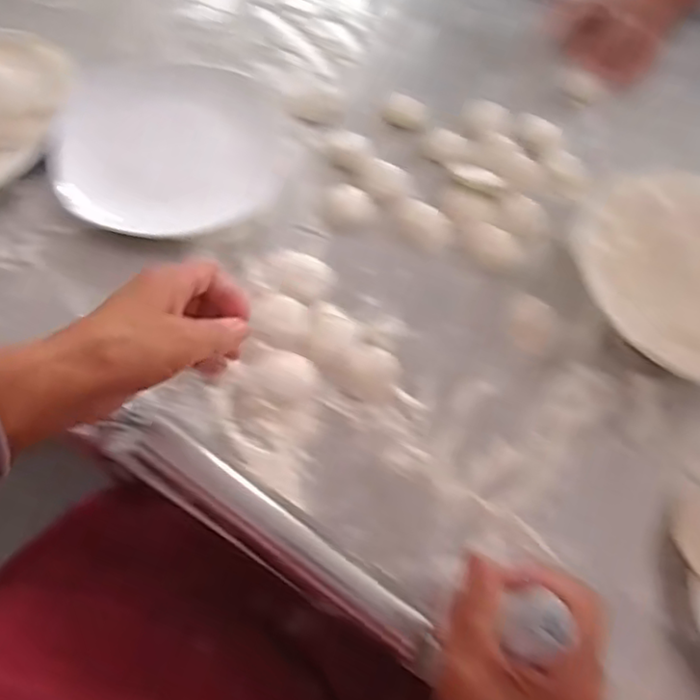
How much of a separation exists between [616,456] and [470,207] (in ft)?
0.711

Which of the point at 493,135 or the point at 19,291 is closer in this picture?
the point at 19,291

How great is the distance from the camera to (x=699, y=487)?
18.49 inches

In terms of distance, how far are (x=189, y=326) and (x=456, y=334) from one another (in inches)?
8.98

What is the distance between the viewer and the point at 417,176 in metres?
0.544

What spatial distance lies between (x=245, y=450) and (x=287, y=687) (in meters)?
0.159

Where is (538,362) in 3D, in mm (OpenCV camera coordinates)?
(136, 5, 504)

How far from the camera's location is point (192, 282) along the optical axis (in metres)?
0.374

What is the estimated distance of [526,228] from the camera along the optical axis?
548mm

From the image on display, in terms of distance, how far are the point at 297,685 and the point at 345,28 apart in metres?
0.569

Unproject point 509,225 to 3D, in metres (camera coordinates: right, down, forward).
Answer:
(0.128, -0.107, 0.546)

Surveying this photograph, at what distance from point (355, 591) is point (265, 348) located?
171 mm

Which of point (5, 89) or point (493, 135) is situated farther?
point (493, 135)

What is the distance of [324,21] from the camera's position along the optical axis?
2.009 ft

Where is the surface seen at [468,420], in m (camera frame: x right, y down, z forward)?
(0.079, 0.046, 0.477)

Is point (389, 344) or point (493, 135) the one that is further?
point (493, 135)

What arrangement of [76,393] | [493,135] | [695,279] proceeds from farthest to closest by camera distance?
[493,135] > [695,279] > [76,393]

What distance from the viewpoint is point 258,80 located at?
559 millimetres

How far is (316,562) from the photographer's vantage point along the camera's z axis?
0.395m

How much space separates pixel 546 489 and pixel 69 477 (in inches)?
23.34

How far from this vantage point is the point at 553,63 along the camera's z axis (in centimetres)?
61.5

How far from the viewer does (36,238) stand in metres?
0.471

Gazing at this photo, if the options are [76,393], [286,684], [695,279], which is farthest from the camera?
[695,279]
